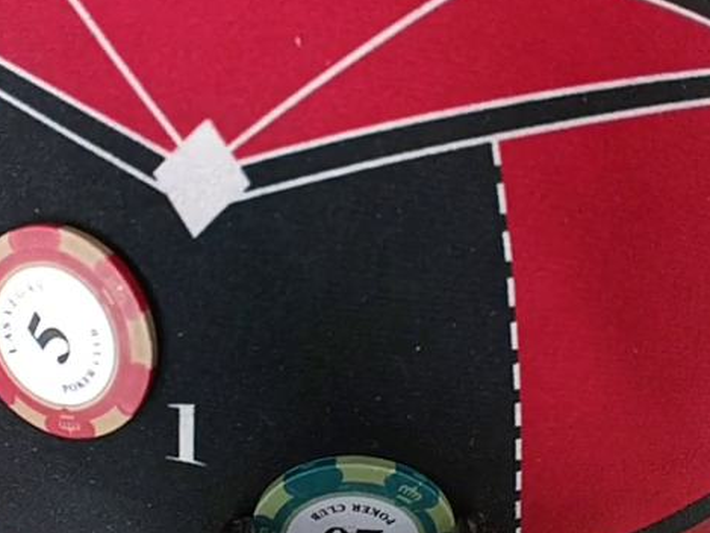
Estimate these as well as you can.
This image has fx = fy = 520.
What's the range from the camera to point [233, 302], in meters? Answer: around 0.080 meters
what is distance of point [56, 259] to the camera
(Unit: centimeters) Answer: around 7.7 centimeters
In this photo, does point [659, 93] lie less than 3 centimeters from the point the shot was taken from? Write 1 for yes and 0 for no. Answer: 0
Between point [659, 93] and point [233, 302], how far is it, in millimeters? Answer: around 78 millimeters
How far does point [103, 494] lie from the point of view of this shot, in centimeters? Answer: around 9.0 centimeters
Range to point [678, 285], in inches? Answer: around 3.1 inches
